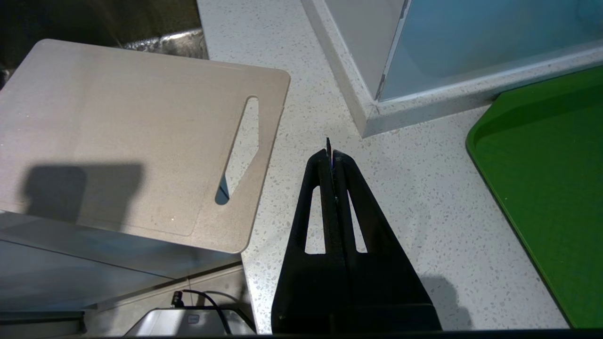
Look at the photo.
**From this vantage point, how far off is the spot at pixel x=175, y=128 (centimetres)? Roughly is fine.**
~41 centimetres

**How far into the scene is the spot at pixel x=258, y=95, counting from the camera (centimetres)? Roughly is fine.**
~43 centimetres

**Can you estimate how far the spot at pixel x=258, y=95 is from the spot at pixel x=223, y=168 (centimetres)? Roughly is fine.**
~12 centimetres

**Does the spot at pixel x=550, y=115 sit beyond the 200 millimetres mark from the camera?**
yep

